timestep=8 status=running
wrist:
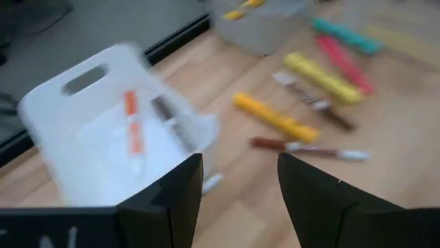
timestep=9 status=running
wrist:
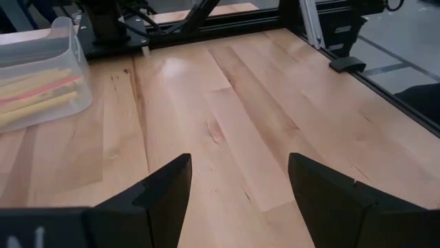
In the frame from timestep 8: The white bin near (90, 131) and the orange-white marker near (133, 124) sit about 2.5 in from each other.
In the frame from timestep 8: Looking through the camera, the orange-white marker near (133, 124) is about 11.9 in away.
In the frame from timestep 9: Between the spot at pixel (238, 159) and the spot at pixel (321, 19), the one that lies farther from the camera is the spot at pixel (321, 19).
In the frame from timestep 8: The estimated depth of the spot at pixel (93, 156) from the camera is 11.2 in.
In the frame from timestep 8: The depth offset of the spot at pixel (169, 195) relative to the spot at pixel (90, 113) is -9.7 in.
